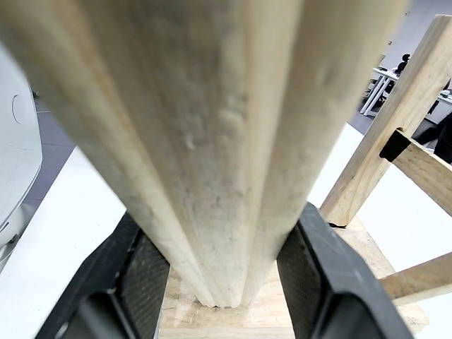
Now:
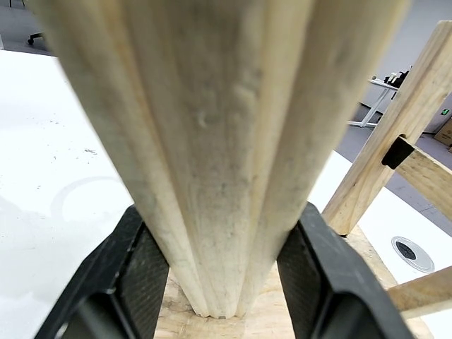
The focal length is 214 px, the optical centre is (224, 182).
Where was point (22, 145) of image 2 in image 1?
hidden
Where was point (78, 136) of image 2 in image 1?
hidden
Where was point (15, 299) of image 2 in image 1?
hidden
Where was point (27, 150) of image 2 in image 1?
hidden
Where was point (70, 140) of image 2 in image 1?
hidden
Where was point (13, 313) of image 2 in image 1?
hidden
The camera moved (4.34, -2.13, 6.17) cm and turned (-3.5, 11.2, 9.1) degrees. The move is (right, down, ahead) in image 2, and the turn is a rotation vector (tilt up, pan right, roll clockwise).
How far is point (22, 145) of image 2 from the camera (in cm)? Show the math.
In image 1: hidden, so can't triangulate
Estimated depth ≈ 25.7 cm
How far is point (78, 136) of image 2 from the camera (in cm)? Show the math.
In image 1: hidden, so can't triangulate
Estimated depth ≈ 28.9 cm
